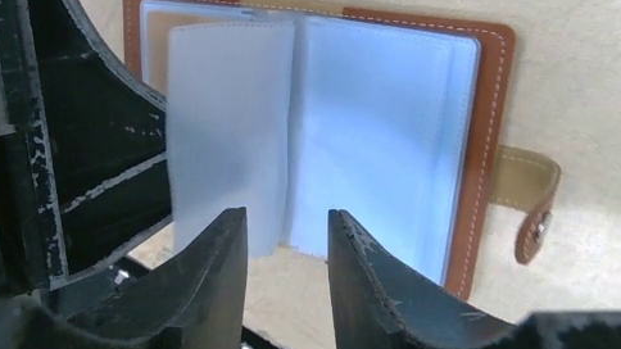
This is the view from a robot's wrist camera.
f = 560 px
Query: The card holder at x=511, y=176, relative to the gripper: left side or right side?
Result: right
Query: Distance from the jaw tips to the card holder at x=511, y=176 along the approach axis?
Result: 3.6 cm
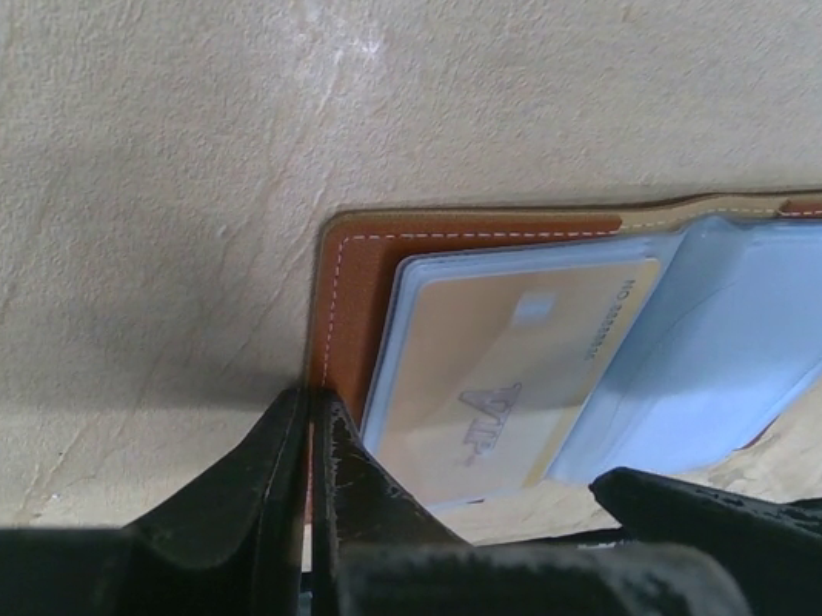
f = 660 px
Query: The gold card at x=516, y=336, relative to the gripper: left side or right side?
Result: right
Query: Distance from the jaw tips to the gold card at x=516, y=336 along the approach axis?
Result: 0.7 cm
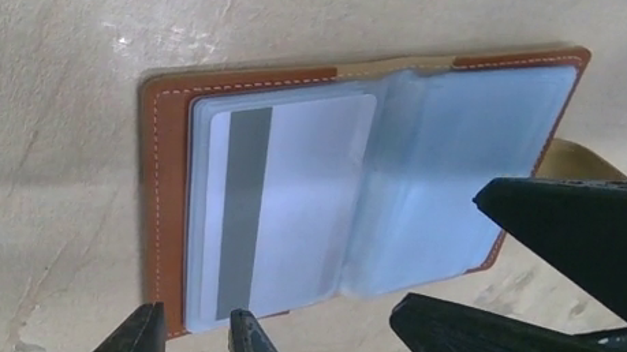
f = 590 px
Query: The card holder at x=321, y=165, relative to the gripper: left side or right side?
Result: right
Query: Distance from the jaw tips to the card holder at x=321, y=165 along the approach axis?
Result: 5.8 cm
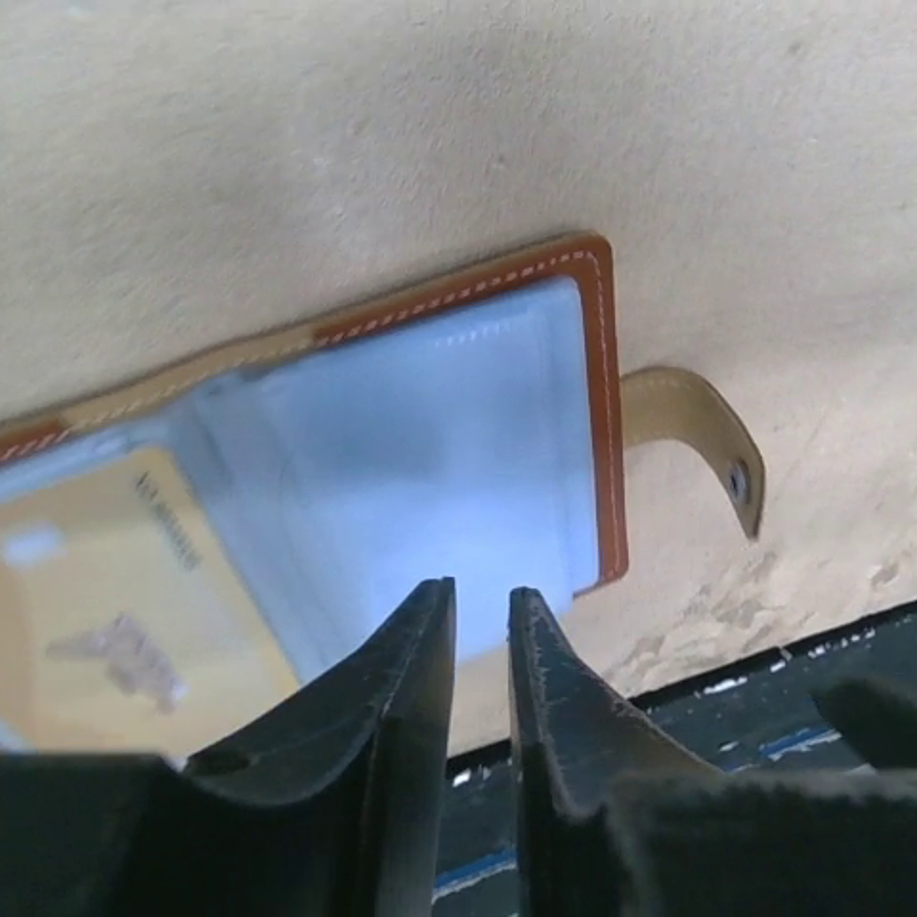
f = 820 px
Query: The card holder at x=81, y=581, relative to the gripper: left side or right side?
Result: left
